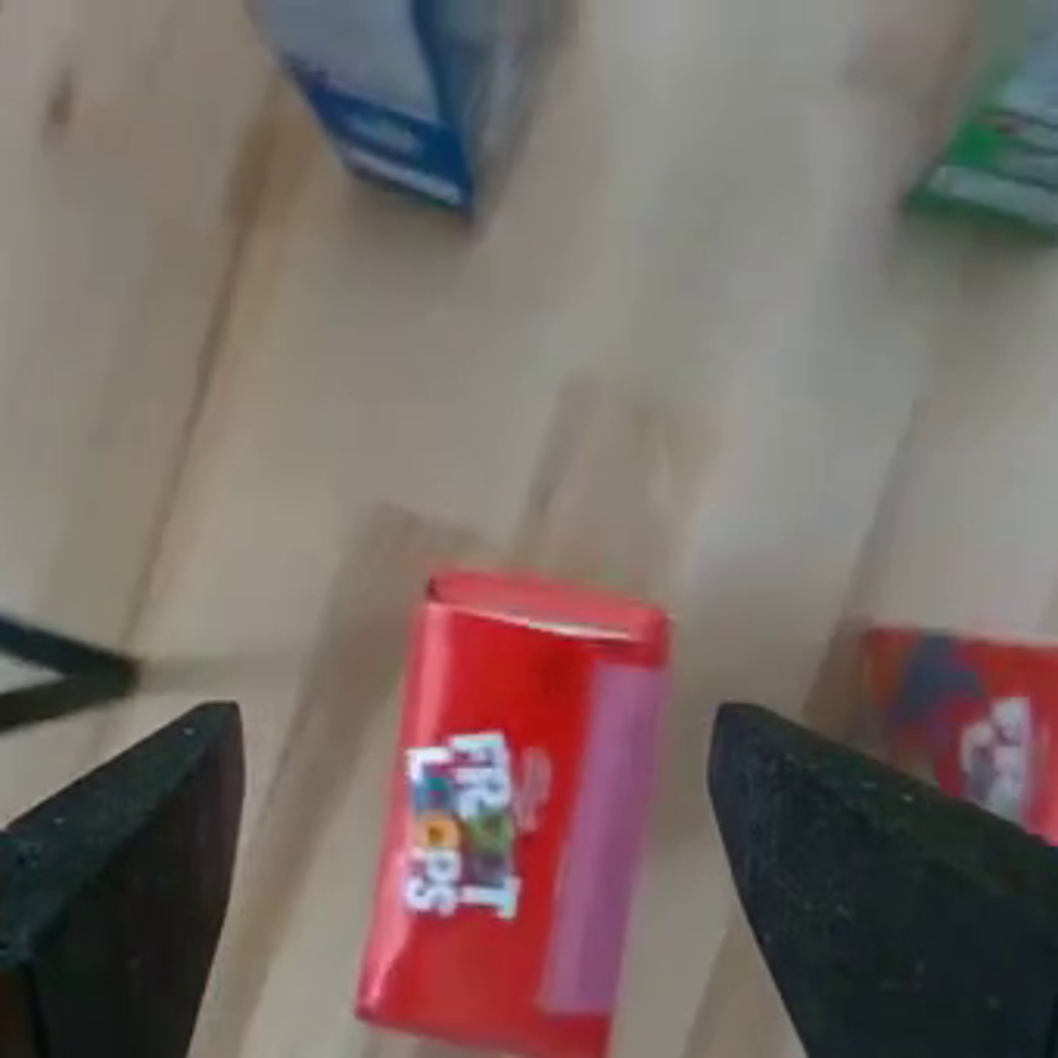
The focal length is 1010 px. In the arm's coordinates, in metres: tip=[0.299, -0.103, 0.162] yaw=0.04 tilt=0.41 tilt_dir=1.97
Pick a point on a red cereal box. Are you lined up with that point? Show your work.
Red cereal box: at (536, 664)
Spot straight below the gripper: (500, 705)
Offset right in the picture ~ 0.006 m
Offset up in the picture ~ 0.006 m
Picture right, in the arm's axes = (cos(yaw), sin(yaw)) = (cos(0.04), sin(0.04)) = (0.999, 0.040)
Picture up, in the arm's axes = (-sin(yaw), cos(yaw)) = (-0.040, 0.999)
Move = offset right * picture right + offset up * picture up = 0.006 * (0.999, 0.040) + 0.006 * (-0.040, 0.999) = (0.006, 0.006) m
Goal = tip + move = (0.299, -0.103) + (0.006, 0.006) = (0.305, -0.097) m
Distance to move = sqrt(0.006**2 + 0.006**2) = 0.008 m
Lined up (within 0.02 m)? 0.008 < 0.02, so yes
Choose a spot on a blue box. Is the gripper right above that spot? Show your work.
Blue box: at (418, 73)
Spot straight below the gripper: (500, 705)
Offset right in the picture ~ -0.016 m
Offset up in the picture ~ 0.118 m
Picture right, in the arm's axes = (cos(yaw), sin(yaw)) = (cos(0.04), sin(0.04)) = (0.999, 0.040)
Picture up, in the arm's axes = (-sin(yaw), cos(yaw)) = (-0.040, 0.999)
Move = offset right * picture right + offset up * picture up = -0.016 * (0.999, 0.040) + 0.118 * (-0.040, 0.999) = (-0.021, 0.117) m
Goal = tip + move = (0.299, -0.103) + (-0.021, 0.117) = (0.278, 0.014) m
Distance to move = sqrt((-0.021)**2 + 0.117**2) = 0.119 m
Lined up (within 0.02 m)? 0.119 >= 0.02, so no
